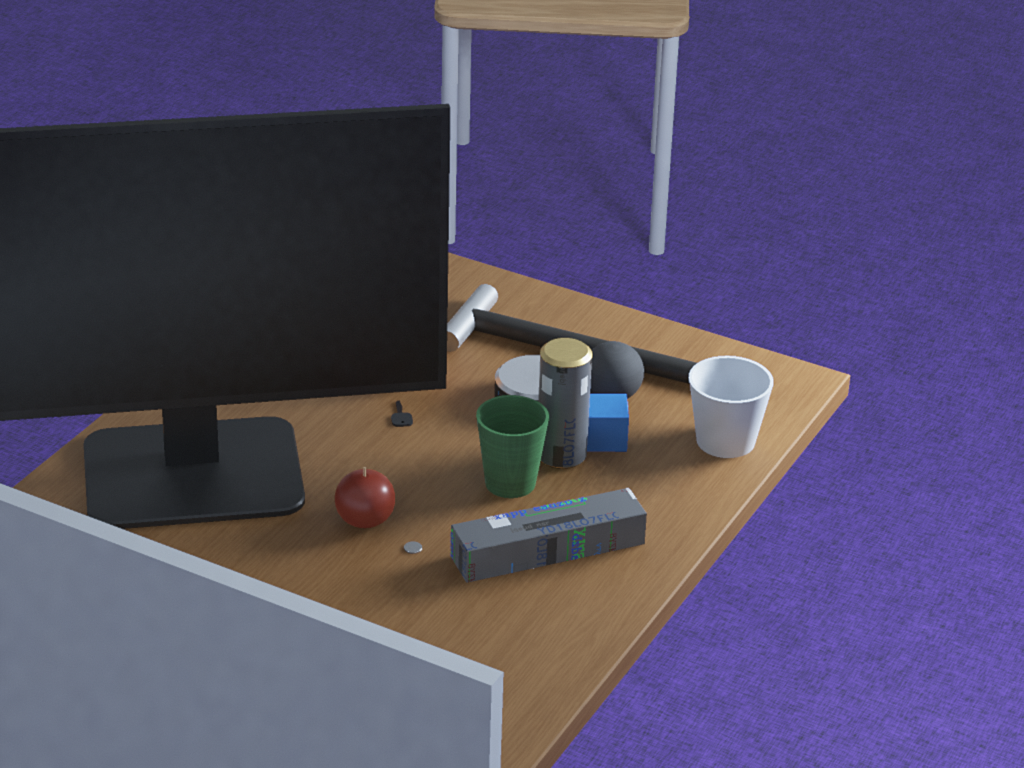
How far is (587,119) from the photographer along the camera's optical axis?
16.529 feet

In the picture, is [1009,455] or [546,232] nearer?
[1009,455]

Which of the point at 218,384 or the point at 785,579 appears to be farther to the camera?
the point at 785,579

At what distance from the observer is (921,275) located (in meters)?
4.57

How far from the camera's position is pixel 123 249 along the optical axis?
8.098 ft

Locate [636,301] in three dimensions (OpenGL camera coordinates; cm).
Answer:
(21.9, 14.5, -447.3)

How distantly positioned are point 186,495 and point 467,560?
31.2 cm

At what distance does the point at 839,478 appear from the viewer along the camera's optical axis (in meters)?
4.04

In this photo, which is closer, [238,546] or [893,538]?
[238,546]

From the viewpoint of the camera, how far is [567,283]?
451.7 cm

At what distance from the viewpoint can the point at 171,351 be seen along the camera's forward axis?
8.339 feet

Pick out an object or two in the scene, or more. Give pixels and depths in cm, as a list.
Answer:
- can (565, 401): 260.9 cm
- cup (511, 443): 256.6 cm

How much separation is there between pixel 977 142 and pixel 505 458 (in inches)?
104.25

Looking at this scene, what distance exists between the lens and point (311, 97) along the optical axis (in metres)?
5.08

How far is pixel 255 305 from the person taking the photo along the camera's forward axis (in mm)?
2529

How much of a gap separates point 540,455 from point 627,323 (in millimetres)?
345

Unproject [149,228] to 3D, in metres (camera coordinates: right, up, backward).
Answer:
(-0.350, 0.150, -2.460)

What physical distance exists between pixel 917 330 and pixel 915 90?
3.026 ft
